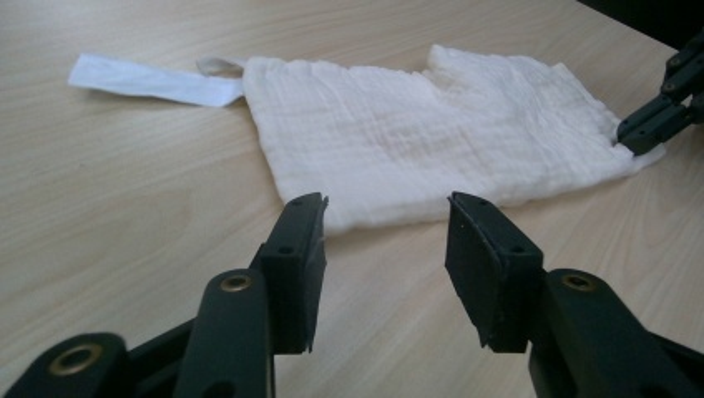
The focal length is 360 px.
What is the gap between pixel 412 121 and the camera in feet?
0.741

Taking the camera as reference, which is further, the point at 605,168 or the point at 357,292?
the point at 605,168

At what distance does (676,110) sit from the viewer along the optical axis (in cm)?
24.1

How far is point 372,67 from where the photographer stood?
0.834 ft

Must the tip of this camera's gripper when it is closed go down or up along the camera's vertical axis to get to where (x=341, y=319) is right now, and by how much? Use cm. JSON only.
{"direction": "down", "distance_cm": 4.3}

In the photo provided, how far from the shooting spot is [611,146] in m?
0.260

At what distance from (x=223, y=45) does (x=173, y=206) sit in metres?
0.143

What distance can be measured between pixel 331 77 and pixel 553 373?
211 mm

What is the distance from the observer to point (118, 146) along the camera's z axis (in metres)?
0.181

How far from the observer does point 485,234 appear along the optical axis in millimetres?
79

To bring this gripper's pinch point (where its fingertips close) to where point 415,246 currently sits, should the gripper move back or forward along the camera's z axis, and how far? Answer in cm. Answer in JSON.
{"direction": "forward", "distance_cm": 6.5}

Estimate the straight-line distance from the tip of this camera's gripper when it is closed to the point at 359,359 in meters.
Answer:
0.063

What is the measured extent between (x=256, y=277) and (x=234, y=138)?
0.475 ft

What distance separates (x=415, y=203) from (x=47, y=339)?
0.538ft

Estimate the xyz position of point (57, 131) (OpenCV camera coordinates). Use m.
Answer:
(-0.147, -0.033, 0.179)

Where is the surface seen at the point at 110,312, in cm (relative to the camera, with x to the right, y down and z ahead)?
(-8.9, 4.3, 13.2)

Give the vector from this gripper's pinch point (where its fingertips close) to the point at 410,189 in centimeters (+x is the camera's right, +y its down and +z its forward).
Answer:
(2.3, -1.1, 8.8)

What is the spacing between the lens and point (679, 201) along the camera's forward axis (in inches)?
9.59

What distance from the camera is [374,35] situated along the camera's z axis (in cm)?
30.6

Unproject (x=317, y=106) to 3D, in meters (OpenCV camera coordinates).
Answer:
(-0.020, -0.056, 0.221)

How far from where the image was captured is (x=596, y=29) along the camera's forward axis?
42.8cm

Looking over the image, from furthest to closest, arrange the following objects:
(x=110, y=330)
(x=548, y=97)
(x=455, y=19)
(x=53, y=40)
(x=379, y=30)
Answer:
(x=455, y=19)
(x=379, y=30)
(x=548, y=97)
(x=53, y=40)
(x=110, y=330)

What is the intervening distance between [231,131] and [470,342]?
0.162 meters

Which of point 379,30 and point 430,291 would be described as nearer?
point 430,291

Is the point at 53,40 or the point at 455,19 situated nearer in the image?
the point at 53,40

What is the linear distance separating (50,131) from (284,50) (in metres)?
0.154

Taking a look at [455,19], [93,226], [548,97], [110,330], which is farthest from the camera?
[455,19]
